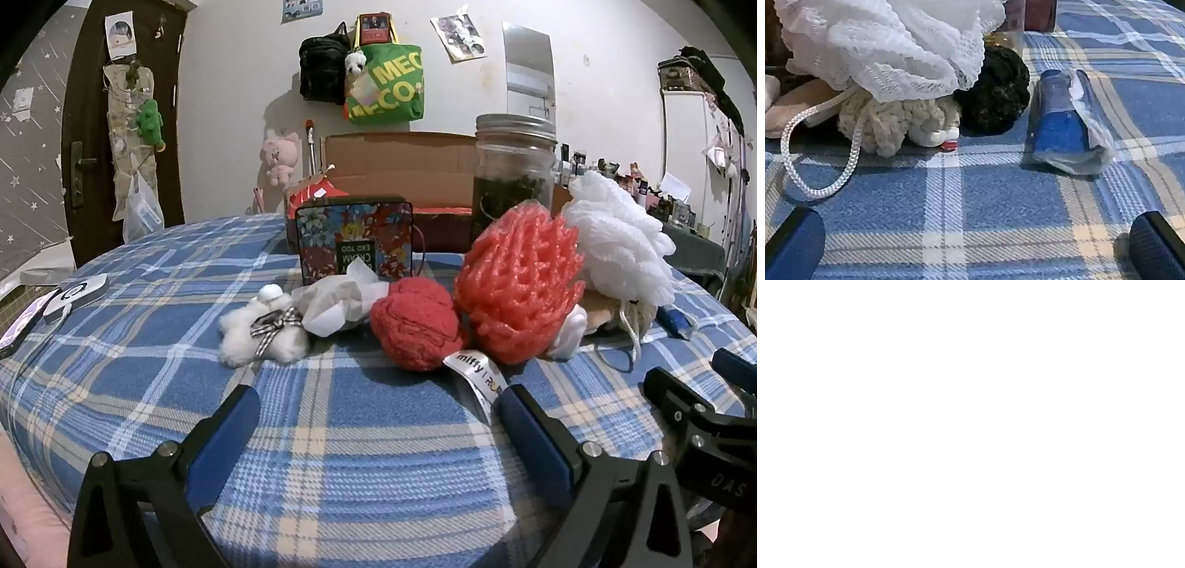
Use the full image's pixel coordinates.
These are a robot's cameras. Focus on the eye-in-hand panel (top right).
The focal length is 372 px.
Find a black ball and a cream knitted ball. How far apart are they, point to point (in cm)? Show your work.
Black ball: at (994, 91), depth ≈ 15.6 cm
Cream knitted ball: at (897, 118), depth ≈ 13.1 cm
Offset across the image ≈ 3.7 cm
Depth offset = 15.6 - 13.1 = 2.5 cm
Distance = √(offset across the image² + depth offset²) = √(3.7² + 2.5²) = 4.5 cm
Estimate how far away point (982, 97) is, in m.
0.156
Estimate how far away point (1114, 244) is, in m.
0.108
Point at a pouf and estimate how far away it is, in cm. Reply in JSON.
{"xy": [888, 1], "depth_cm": 11.9}
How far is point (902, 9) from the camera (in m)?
0.119
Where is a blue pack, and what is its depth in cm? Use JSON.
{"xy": [1066, 124], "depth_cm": 14.4}
